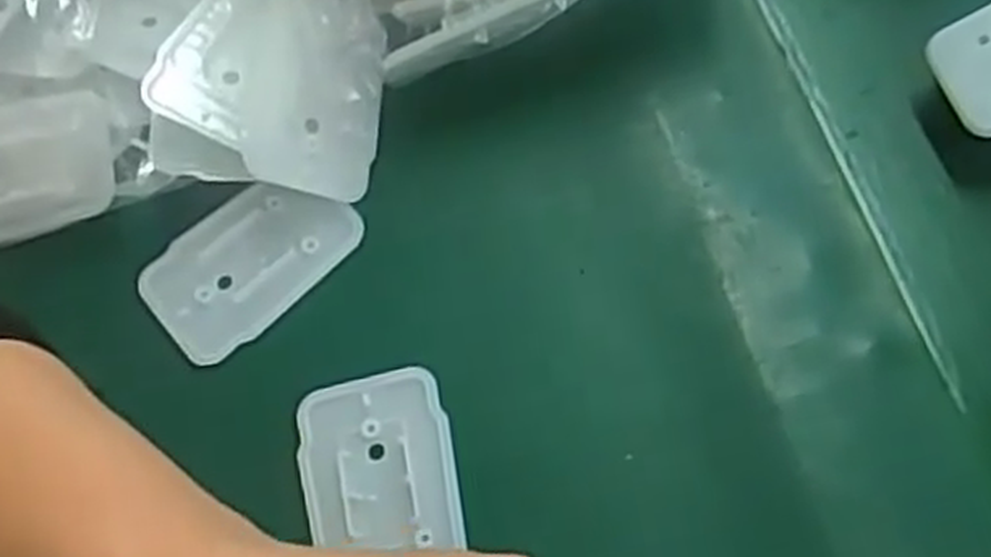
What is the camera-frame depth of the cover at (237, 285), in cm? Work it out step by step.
Edge pixels: (180, 350), (350, 206)
True size parallel to the image plane ~ 7.3 cm
Size in the image = sqrt((350 - 180)**2 + (350 - 206)**2) = 223 px
Focal length ~ 1090 px
Depth = focal length * true size / size in the image = 1090 * 7.3 / 223 = 35.7 cm
